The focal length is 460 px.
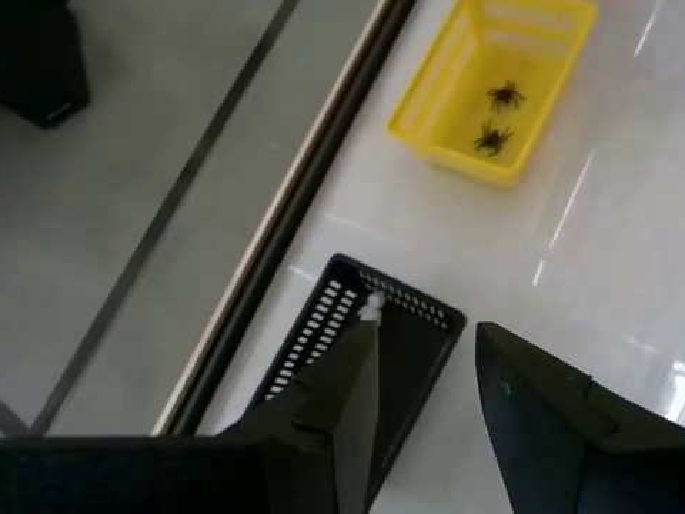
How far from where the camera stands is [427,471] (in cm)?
32.8

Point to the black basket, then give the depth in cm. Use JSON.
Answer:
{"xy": [404, 343], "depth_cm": 35.7}

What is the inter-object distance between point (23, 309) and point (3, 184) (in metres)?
0.66

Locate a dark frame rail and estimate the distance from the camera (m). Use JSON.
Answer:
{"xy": [313, 187], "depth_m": 0.439}

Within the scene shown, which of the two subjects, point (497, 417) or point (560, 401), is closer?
point (560, 401)

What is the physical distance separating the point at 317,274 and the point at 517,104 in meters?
0.23

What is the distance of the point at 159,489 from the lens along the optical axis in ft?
0.12

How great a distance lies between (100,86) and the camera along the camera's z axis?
2.14 metres

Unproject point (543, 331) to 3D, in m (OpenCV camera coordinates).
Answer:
(0.147, 0.055, 0.324)

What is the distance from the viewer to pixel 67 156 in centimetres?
207.4

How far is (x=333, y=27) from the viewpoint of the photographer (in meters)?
1.68

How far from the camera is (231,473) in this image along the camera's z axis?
0.04m

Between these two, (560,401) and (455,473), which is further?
(455,473)

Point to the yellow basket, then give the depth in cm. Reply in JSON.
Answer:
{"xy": [490, 86], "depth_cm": 39.6}

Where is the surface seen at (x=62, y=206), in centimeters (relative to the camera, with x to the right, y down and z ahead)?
(-113.4, -20.6, 198.6)

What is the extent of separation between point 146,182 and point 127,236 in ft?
0.72

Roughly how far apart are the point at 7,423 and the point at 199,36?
5.359 feet

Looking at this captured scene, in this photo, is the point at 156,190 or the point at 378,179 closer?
the point at 378,179

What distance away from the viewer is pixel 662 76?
1.124 ft

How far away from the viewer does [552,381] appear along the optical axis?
7.1 centimetres
